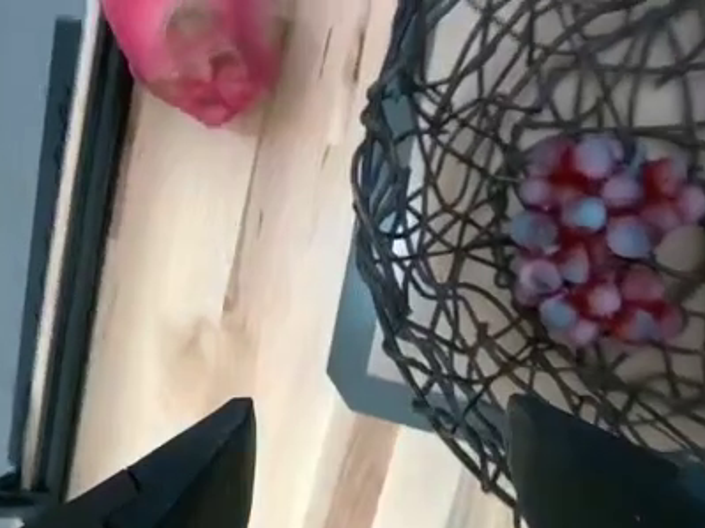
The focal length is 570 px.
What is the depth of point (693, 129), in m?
0.29
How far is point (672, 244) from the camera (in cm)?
29.7
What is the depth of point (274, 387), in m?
0.38
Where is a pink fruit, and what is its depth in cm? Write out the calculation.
Location: (198, 45)
Opposite edges: (129, 63), (278, 63)
Size in the image = 278 - 129 = 149 px
True size ≈ 7.9 cm
Depth = focal length · true size / size in the image = 570 · 7.9 / 149 = 30.2 cm
